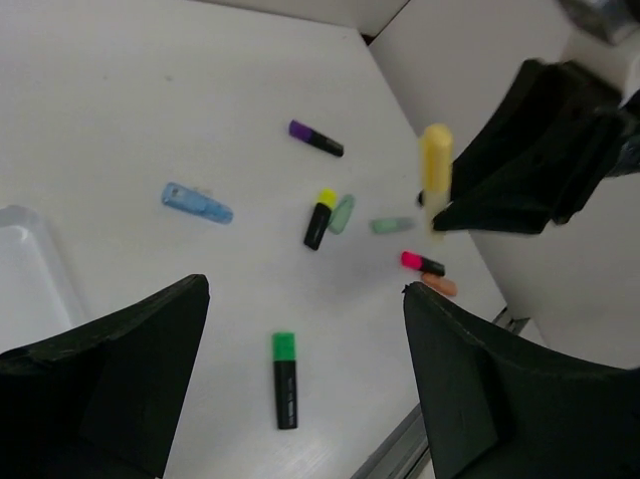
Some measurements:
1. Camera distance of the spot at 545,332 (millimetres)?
It's 849 mm away.
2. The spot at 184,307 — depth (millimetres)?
I'd estimate 126 mm.
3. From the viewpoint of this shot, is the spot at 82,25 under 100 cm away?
Yes.
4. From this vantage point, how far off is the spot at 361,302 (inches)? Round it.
Somewhere near 23 in.
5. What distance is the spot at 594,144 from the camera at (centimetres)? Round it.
About 23 cm.
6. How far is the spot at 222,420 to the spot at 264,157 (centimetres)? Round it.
Roughly 35 cm in a straight line.
